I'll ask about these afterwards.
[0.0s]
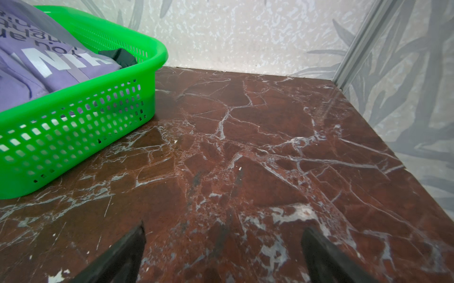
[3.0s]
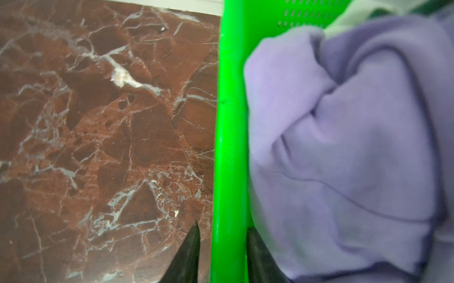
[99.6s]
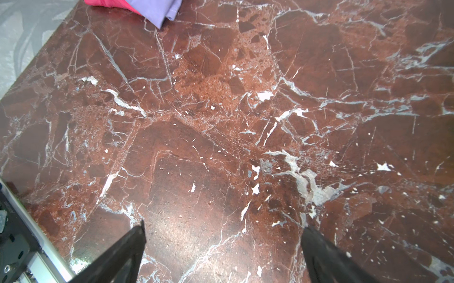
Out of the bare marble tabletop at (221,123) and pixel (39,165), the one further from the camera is pixel (39,165).
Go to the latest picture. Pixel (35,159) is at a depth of 296 millimeters.
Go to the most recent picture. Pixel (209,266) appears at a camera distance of 189 millimeters.
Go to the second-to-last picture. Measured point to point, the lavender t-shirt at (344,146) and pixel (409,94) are 34 millimeters apart.
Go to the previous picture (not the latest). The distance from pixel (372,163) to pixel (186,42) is 219 millimeters.
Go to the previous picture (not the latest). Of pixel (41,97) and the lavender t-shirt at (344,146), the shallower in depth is the lavender t-shirt at (344,146).
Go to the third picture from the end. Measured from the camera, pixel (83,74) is 198 millimeters away.
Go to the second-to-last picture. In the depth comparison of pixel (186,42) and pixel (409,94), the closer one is pixel (409,94).
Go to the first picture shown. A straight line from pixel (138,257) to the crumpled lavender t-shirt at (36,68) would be 227 millimeters long.
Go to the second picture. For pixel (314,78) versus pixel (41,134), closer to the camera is pixel (314,78).
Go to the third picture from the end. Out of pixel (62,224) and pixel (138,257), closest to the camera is pixel (138,257).
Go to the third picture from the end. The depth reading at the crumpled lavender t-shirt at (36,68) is 177 millimeters.
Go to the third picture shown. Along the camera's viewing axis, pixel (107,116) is 287 millimeters out.
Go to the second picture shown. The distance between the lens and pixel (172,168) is 179 millimeters.
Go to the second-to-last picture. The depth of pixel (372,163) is 80 millimeters.
